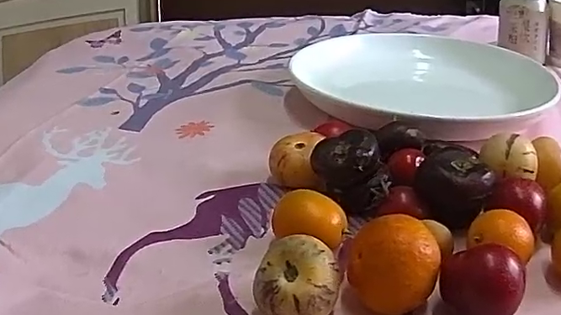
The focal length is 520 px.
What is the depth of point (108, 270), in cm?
28.1
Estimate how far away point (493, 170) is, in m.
0.271
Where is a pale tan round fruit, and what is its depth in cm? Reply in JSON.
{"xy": [296, 285], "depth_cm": 22.0}
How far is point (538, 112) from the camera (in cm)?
35.2
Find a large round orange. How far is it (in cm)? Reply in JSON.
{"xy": [394, 259], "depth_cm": 21.7}
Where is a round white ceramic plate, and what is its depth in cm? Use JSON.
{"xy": [455, 87], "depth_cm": 48.3}
